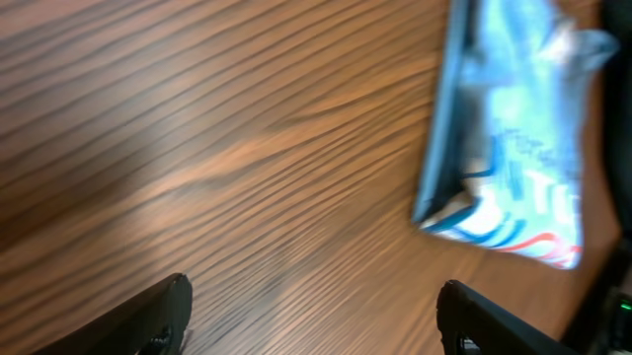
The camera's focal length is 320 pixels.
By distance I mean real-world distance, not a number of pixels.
Q1. need distance the spot at (189, 251) to the spot at (123, 82)
Tell me briefly.
A1. Approximately 78mm.

Q2. Find the depth of the spot at (108, 48). Tell me briefly.
A2. That's 126mm.

Q3. How far is the spot at (367, 254) beyond the spot at (44, 113) as seen from the camera? Tell me briefly.
A3. 88mm farther.

